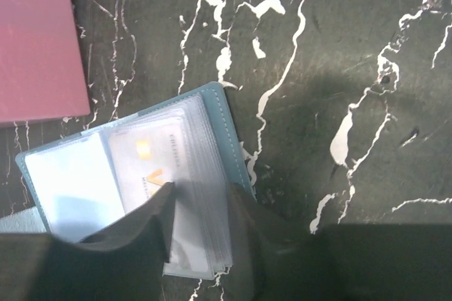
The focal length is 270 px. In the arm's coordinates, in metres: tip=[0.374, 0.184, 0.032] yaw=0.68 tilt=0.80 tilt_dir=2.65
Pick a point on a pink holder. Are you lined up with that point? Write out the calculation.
Pink holder: pixel (11, 76)
Where the gripper would land, going straight down: (202, 187)
Gap right in the picture: about -0.088 m
Gap up in the picture: about 0.060 m
Picture right, in the arm's axes = (cos(yaw), sin(yaw)) = (cos(0.68), sin(0.68)) = (0.778, 0.629)
Picture up, in the arm's axes = (-sin(yaw), cos(yaw)) = (-0.629, 0.778)
Move = gap right * picture right + gap up * picture up = -0.088 * (0.778, 0.629) + 0.060 * (-0.629, 0.778) = (-0.106, -0.009) m
New position = tip + move = (0.374, 0.184) + (-0.106, -0.009) = (0.268, 0.175) m
Distance to move = sqrt((-0.106)^2 + (-0.009)^2) = 0.106 m
Lined up (within 0.02 m)? 0.106 >= 0.02, so no
